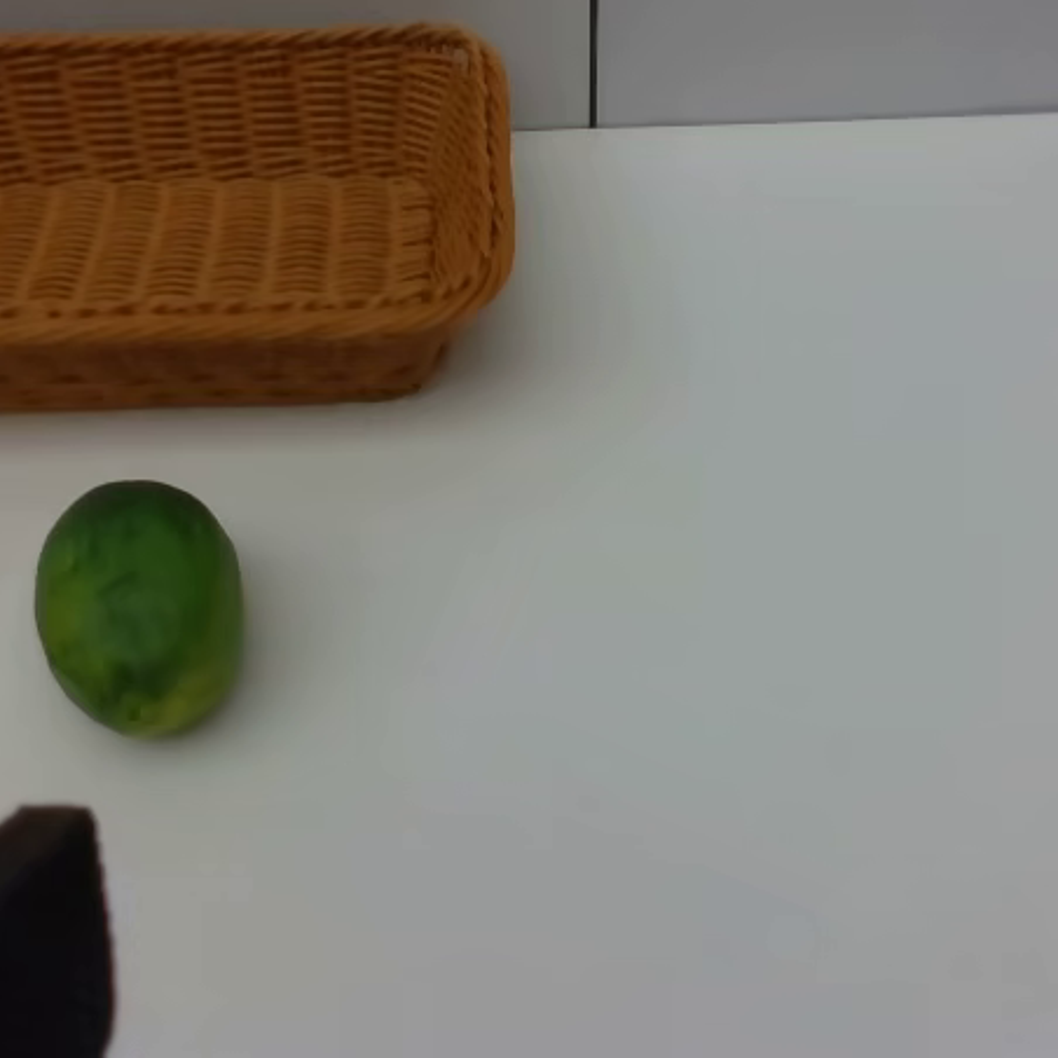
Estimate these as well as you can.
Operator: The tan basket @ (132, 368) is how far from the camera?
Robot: The depth is 20.3 in.
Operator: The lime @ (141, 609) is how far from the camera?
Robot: The depth is 16.3 in.
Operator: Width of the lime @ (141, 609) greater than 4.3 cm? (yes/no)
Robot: Yes
